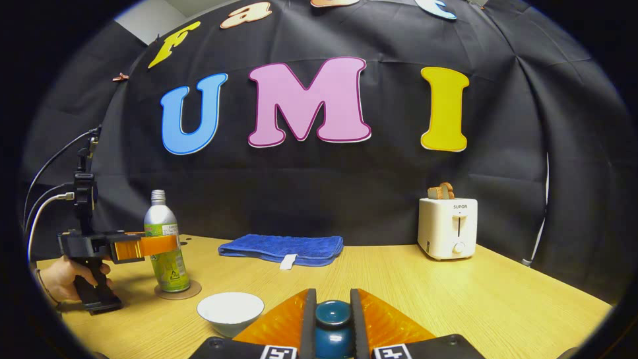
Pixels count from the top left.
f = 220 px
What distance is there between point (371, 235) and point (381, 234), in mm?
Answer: 32 mm
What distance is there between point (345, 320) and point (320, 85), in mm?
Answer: 666 mm
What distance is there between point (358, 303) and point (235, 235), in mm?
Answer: 713 mm
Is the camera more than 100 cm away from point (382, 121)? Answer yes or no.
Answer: no
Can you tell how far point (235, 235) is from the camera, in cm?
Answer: 71.4 cm
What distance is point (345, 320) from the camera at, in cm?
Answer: 9.0 cm
